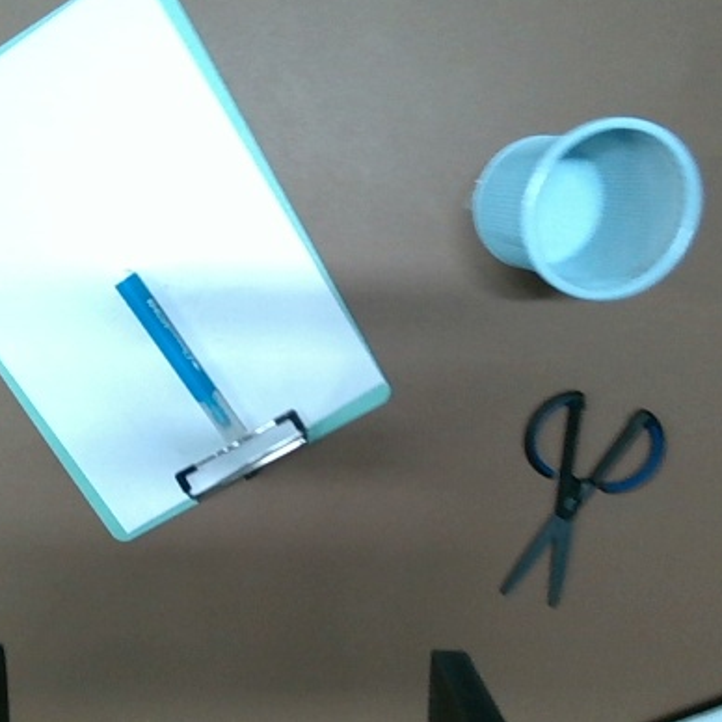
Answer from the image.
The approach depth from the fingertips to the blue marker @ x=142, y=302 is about 30 cm.
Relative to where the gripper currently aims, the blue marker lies 7 cm left and 9 cm up.
